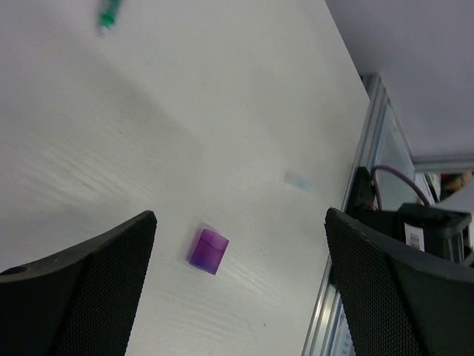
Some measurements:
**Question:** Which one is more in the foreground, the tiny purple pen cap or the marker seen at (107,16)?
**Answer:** The marker is closer.

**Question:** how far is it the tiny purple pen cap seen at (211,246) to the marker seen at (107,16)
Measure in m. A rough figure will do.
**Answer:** My estimate is 0.18 m.

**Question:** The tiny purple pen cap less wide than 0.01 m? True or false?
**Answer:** false

